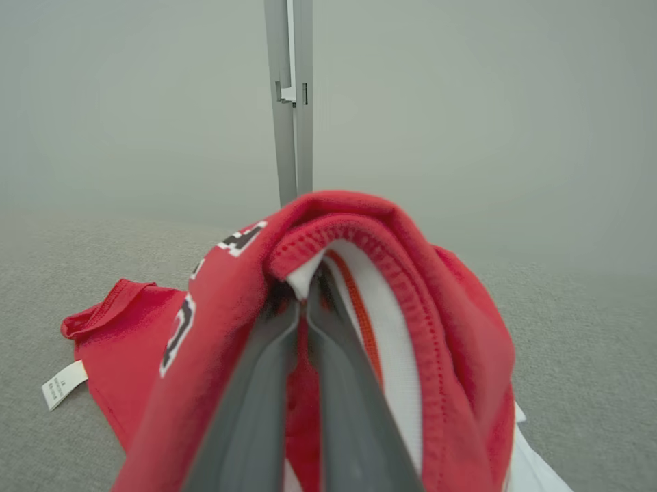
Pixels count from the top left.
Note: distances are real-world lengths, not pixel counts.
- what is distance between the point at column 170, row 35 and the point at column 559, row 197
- 75.6 cm
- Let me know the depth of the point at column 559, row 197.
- 62.5 cm
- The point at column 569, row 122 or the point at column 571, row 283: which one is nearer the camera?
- the point at column 571, row 283
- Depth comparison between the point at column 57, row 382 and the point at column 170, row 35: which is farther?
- the point at column 170, row 35
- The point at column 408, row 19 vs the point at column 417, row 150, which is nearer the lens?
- the point at column 408, row 19
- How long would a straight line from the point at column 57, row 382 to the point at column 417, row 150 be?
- 59.9 cm
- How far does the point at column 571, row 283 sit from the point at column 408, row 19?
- 42.9 cm
